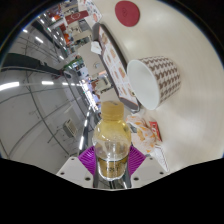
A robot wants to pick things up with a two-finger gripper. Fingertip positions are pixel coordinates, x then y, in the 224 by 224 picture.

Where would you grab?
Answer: [[143, 54], [166, 104]]

